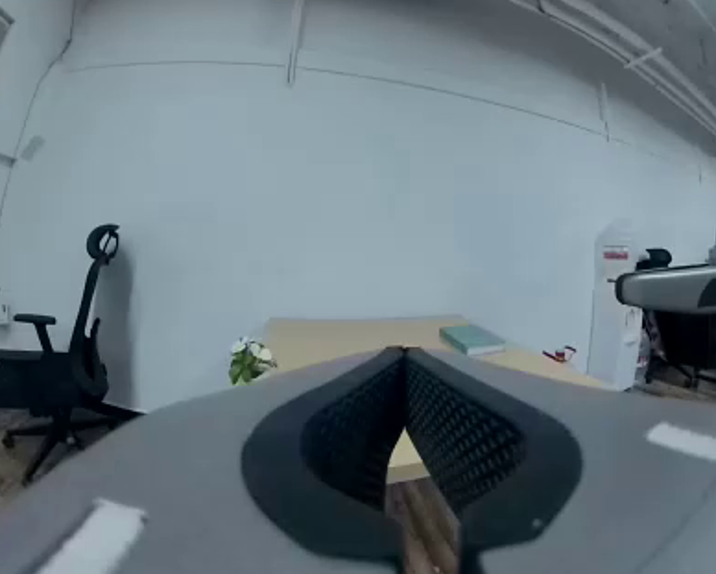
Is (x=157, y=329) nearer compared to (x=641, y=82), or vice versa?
(x=157, y=329)

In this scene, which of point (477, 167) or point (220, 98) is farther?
point (477, 167)

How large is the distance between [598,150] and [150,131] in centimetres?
316.5

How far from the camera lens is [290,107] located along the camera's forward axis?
1273 millimetres

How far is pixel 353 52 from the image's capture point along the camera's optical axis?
1264mm

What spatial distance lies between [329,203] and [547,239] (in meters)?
1.453

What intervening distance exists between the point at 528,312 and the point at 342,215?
53.33 inches

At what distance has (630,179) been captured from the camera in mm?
1704

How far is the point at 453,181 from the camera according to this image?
1457mm

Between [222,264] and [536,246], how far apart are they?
1.868 meters

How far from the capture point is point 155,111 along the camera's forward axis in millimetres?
1171

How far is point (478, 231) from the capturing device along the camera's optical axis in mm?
1525

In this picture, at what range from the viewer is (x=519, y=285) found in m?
1.624

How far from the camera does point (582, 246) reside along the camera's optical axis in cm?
168.2

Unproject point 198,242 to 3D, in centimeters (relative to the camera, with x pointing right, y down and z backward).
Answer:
(-80.5, -19.3, -132.6)

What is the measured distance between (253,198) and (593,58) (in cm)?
316.0

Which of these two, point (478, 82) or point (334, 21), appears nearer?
point (334, 21)

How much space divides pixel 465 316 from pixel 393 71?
153.2cm

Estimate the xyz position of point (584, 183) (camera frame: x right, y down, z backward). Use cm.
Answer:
(172.5, -72.2, -161.5)

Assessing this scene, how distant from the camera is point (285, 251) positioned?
4.562 ft

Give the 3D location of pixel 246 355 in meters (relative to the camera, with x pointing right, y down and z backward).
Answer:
(-0.255, 0.161, -0.642)
